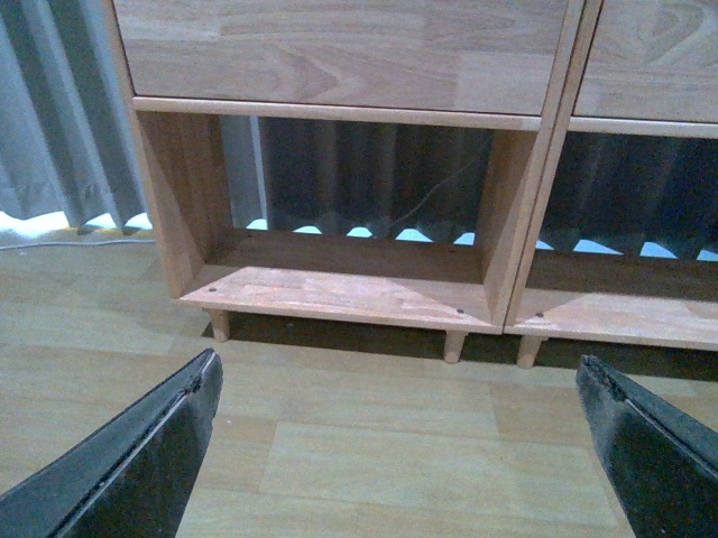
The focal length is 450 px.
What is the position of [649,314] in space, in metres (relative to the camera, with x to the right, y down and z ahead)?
(0.534, 0.072, 0.817)

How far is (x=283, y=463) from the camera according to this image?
688mm

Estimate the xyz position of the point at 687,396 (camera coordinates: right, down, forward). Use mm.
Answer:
(604, 222, 815)

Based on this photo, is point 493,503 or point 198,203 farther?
point 198,203

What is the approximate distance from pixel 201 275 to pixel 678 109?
2.698ft

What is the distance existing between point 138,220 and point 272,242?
51.1 cm

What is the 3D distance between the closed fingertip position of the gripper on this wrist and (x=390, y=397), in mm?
726

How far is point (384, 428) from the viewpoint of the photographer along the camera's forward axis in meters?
0.74

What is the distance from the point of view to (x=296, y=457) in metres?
0.70

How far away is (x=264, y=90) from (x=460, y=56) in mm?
258

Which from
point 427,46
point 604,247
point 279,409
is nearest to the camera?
point 427,46

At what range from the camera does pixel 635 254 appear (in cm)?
100.1

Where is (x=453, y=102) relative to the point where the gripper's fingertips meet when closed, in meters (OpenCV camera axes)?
(0.115, -0.247, 0.480)

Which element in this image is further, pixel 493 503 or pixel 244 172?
pixel 244 172

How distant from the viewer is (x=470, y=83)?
56.8 cm

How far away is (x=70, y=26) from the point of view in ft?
3.13

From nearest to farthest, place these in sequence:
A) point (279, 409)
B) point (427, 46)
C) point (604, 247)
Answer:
point (427, 46) < point (279, 409) < point (604, 247)

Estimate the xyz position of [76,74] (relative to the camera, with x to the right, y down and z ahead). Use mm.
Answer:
(-641, -458, 1009)

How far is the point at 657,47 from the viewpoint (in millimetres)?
528

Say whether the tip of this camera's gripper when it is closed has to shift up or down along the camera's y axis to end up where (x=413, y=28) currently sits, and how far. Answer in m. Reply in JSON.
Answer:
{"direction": "up", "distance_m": 0.321}

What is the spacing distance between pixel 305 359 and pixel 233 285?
0.659 feet

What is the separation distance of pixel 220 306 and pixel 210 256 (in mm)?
170

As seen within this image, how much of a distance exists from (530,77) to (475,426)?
0.54m

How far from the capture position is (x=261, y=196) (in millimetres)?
1066

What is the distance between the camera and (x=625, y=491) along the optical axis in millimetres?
86

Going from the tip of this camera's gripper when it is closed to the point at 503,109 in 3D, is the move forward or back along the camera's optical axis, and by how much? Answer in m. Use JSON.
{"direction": "forward", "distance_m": 0.480}

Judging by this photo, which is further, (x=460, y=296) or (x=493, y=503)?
(x=460, y=296)
